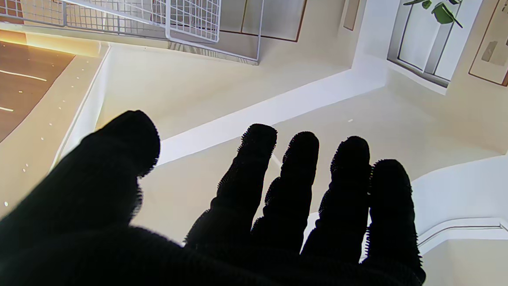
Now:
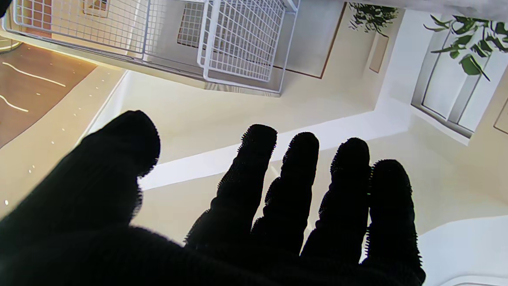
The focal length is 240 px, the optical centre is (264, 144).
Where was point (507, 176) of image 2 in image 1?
[484, 120]
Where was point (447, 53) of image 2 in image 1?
[420, 4]
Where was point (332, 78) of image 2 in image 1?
[307, 40]
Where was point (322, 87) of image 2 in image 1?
[299, 50]
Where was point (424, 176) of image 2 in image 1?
[404, 129]
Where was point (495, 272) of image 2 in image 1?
[477, 213]
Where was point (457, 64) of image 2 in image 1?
[430, 14]
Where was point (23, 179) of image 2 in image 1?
[19, 178]
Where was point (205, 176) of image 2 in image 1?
[194, 153]
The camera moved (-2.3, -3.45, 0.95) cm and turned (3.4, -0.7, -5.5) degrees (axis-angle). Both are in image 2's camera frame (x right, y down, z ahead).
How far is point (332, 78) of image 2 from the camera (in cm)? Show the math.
In image 1: (307, 40)
Lens distortion: small
Without the rotation = (307, 40) rotated by (-3.4, 0.7, 5.5) degrees = (318, 61)
Parallax in y = 61 - 78 = -17 px
Pixels from centre = 61 - 144 = -83 px
Depth = (focal length * move down - pixels from centre * move ahead) / parallax = (240 * (-3.45) - (-83) * 0.95) / (-17) = (-828 - (-78.85)) / (-17) = -749.15 / (-17) = 44.1 cm
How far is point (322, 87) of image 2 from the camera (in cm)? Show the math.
In image 1: (299, 50)
Lens distortion: small
Without the rotation = (299, 50) rotated by (-3.4, 0.7, 5.5) degrees = (309, 70)
Parallax in y = 70 - 87 = -17 px
Pixels from centre = 70 - 144 = -74 px
Depth = (focal length * move down - pixels from centre * move ahead) / parallax = (240 * (-3.45) - (-74) * 0.95) / (-17) = (-828 - (-70.3)) / (-17) = -757.7 / (-17) = 44.6 cm
